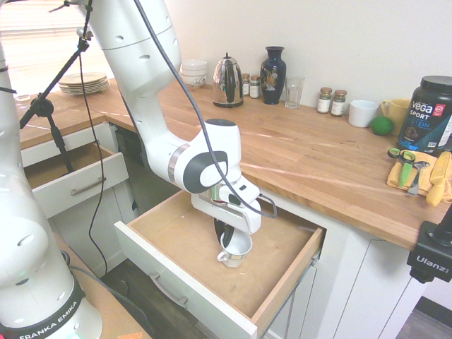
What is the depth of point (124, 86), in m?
0.423
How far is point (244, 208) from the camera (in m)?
0.605
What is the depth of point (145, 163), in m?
0.591
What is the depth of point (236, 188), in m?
0.613
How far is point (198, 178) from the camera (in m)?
0.513
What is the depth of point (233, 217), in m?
0.650
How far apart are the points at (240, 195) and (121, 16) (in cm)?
39.0
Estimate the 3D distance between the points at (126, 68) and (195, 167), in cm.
20.4
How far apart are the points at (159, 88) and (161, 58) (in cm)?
5.3
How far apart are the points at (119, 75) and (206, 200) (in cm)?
37.5
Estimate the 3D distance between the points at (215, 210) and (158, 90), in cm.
34.7
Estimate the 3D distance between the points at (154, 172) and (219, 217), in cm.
20.0
